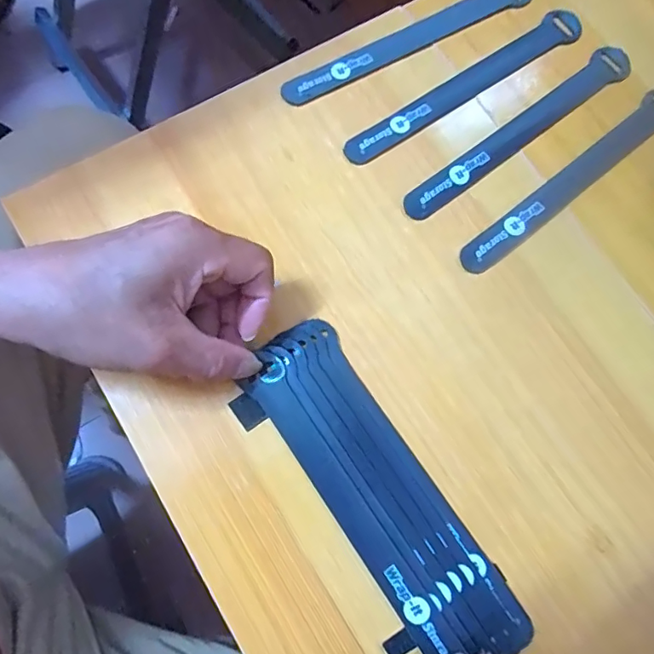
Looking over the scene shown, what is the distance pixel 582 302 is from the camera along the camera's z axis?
30.7 centimetres

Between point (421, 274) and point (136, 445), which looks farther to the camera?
point (421, 274)

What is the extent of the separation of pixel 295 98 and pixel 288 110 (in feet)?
0.04

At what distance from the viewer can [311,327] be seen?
29.0 cm

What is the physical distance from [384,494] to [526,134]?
0.25 metres

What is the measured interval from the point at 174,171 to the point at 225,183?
0.03 meters

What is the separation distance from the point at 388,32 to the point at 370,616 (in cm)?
36.8

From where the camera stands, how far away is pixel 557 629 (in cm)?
25.4

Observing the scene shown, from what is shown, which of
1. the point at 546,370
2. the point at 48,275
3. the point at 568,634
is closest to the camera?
the point at 48,275

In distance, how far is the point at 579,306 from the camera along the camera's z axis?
30.6 centimetres

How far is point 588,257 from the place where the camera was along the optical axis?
1.035 ft

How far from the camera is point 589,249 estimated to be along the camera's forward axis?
0.32 metres

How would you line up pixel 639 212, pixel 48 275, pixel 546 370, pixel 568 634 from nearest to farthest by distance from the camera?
pixel 48 275, pixel 568 634, pixel 546 370, pixel 639 212

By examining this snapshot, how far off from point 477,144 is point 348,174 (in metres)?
0.09

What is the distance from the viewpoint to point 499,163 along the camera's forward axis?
0.33m

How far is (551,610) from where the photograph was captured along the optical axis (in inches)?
10.10

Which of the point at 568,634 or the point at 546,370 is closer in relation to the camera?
the point at 568,634

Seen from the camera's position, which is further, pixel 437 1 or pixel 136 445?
pixel 437 1

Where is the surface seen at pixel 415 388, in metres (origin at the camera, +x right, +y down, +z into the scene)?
(0.050, 0.035, 0.287)

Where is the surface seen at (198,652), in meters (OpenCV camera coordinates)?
(-0.087, 0.220, 0.338)

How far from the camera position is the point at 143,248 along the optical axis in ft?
0.74

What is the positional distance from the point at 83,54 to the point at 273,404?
3.090 feet

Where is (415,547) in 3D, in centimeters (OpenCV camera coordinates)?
(4.6, 11.5, 26.0)
